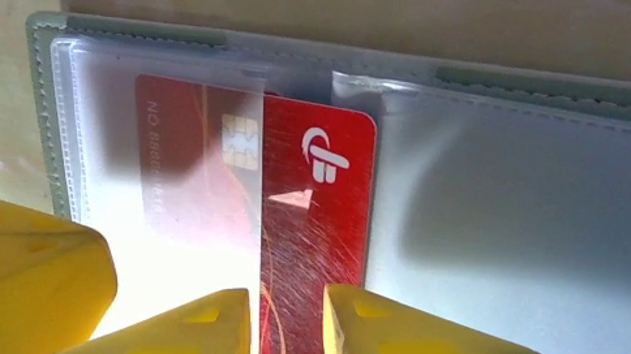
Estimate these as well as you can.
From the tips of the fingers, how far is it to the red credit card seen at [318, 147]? 31 mm
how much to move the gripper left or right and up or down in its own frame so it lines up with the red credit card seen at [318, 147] right: 6 mm / up: 26 mm
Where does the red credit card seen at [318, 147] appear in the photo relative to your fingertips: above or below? above
